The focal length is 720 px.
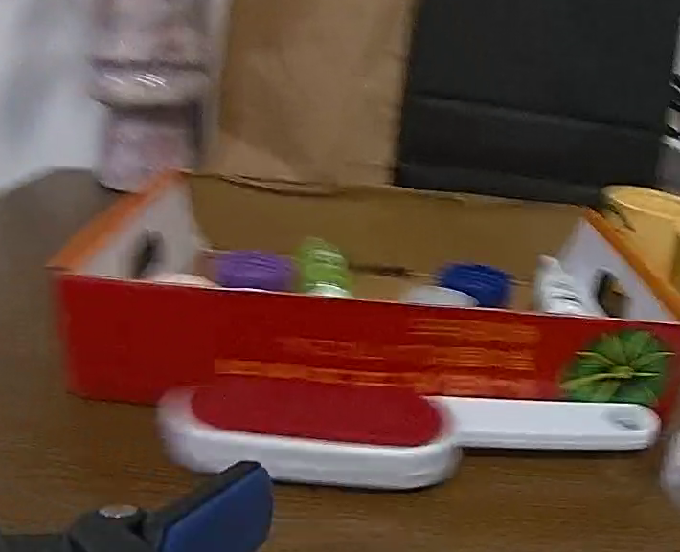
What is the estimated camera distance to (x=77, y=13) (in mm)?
806

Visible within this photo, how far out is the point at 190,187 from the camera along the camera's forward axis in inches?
21.68

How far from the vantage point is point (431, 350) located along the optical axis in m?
0.340

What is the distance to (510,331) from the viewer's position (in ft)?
1.099

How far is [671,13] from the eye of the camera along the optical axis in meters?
0.586

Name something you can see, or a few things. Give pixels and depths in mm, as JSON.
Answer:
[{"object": "lint brush", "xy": [353, 433], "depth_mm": 307}, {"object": "red box", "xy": [373, 347], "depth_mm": 340}]

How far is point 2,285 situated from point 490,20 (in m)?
0.478

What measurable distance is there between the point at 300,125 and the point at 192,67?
0.131 metres

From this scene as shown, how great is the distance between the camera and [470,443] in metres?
0.329

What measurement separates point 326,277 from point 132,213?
136mm

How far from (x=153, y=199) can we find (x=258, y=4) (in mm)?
335

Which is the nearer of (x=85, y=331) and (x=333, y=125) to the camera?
(x=85, y=331)

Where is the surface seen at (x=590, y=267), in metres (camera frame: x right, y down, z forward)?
(0.181, -0.007, 0.498)

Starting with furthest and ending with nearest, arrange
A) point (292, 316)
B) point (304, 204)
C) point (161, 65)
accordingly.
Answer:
point (161, 65), point (304, 204), point (292, 316)

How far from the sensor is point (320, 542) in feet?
0.909

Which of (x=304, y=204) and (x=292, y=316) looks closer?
(x=292, y=316)

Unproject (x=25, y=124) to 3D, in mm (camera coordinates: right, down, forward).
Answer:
(-422, -194, 864)

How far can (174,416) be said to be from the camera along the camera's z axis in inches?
12.32
